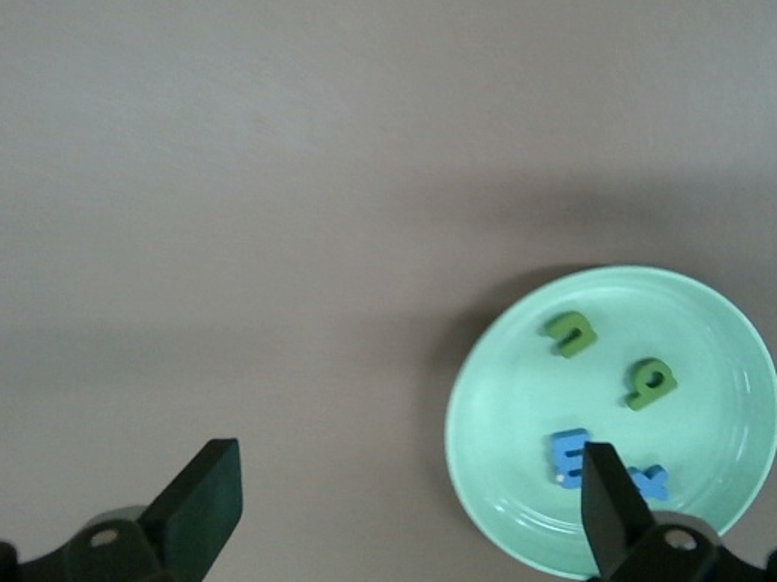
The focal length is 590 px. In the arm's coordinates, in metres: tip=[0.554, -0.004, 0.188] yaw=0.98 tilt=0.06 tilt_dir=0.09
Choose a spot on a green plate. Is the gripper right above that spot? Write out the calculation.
Green plate: at (711, 432)
Where the gripper would land: (418, 314)
Gap right in the picture ~ 0.186 m
Gap up in the picture ~ -0.083 m
Picture right, in the arm's axes = (cos(yaw), sin(yaw)) = (cos(0.98), sin(0.98)) = (0.557, 0.830)
Picture up, in the arm's axes = (-sin(yaw), cos(yaw)) = (-0.830, 0.557)
Move = gap right * picture right + gap up * picture up = 0.186 * (0.557, 0.830) + (-0.083) * (-0.830, 0.557) = (0.172, 0.108) m
Goal = tip + move = (0.554, -0.004) + (0.172, 0.108) = (0.726, 0.104) m
Distance to move = sqrt(0.172**2 + 0.108**2) = 0.203 m
Lined up (within 0.02 m)? 0.203 >= 0.02, so no
